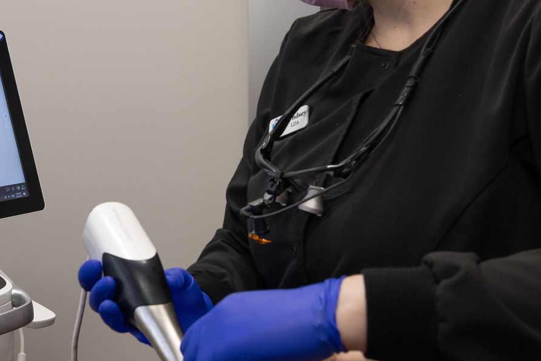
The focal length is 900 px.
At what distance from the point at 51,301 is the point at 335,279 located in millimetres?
1513

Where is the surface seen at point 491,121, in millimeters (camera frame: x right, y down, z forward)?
(226, -61, 971)

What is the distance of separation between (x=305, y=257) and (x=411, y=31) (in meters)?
0.31

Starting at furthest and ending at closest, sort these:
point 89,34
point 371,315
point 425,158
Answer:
point 89,34
point 425,158
point 371,315

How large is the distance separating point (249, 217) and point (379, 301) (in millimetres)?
463

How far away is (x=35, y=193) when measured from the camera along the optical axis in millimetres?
1483

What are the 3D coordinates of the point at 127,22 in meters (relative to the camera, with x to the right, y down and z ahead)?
(-0.33, -0.37, 2.07)

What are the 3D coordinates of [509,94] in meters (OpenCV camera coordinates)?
(0.24, -0.09, 0.97)

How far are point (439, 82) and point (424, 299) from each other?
41 centimetres

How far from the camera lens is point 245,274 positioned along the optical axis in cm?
127

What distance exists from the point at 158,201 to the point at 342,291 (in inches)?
56.9

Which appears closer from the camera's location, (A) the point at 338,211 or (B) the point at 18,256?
(A) the point at 338,211

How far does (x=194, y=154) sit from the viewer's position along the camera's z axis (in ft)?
7.00

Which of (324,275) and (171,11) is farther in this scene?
(171,11)

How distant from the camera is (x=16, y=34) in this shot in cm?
205

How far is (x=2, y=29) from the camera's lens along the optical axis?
6.72 ft

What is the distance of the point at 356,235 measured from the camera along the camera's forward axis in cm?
104

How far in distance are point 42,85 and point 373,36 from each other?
109 centimetres

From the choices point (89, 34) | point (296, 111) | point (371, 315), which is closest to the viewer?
point (371, 315)

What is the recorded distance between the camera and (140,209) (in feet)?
7.01

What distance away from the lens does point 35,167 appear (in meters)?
1.52

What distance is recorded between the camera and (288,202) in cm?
111

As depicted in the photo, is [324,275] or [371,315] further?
[324,275]
